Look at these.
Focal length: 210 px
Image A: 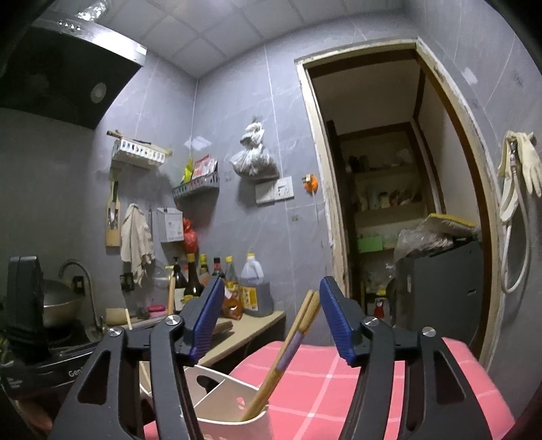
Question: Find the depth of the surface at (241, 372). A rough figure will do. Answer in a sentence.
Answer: That's 339 millimeters.

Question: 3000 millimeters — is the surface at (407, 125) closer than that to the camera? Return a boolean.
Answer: true

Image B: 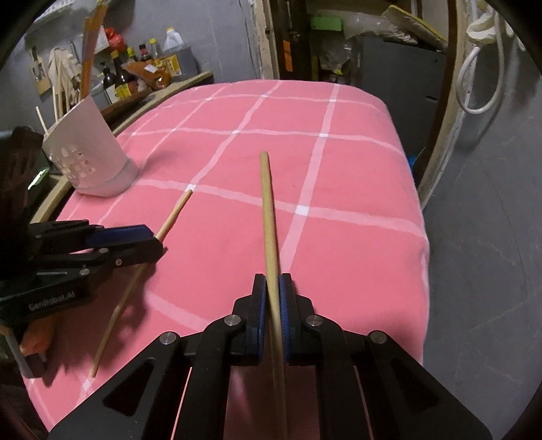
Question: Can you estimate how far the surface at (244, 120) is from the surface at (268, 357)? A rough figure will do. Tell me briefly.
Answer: Roughly 265 millimeters.

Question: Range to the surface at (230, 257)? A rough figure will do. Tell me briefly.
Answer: Somewhere near 141 millimeters.

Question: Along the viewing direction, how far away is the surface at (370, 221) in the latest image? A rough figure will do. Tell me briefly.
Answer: Roughly 143 millimeters.

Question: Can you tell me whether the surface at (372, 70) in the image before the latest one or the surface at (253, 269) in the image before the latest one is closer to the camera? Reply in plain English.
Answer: The surface at (253, 269) in the image before the latest one, by the look of it.

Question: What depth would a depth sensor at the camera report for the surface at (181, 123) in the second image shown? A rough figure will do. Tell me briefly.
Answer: Depth: 279 millimeters.

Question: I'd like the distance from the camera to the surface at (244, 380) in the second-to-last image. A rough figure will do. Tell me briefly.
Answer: Close to 308 millimeters.

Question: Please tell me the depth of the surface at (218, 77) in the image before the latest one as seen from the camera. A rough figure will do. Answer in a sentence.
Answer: The surface at (218, 77) in the image before the latest one sits about 1146 millimeters away.

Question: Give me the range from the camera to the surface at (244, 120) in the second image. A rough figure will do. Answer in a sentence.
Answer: The surface at (244, 120) in the second image sits about 253 millimeters away.

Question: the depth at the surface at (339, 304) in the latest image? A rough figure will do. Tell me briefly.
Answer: 111 millimeters from the camera.

